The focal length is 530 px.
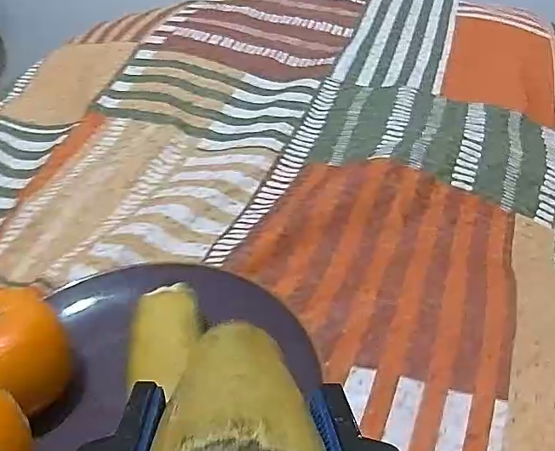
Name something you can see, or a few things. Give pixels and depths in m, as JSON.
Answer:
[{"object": "plate", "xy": [100, 305], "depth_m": 0.284}]

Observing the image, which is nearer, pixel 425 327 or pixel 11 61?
pixel 425 327

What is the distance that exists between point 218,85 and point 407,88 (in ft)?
0.570

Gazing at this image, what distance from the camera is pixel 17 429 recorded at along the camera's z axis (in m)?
0.155

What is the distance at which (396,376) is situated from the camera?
0.778ft

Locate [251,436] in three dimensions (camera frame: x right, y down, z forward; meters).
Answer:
(-0.004, 0.032, 0.076)

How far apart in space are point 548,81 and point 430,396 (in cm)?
39.4

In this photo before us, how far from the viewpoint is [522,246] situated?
339mm

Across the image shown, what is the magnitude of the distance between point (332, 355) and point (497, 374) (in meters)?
0.084

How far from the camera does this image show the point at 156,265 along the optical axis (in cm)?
29.9

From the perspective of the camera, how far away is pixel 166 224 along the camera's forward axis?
1.130 ft

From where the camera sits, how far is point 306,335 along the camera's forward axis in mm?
244

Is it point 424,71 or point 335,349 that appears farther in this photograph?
point 424,71

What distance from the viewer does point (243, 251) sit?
318mm

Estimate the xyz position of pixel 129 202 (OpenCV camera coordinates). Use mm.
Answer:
(-110, -18, 385)

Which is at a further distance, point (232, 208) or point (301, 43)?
point (301, 43)

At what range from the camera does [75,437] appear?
22.3 cm

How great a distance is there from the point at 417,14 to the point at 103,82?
35.9 centimetres
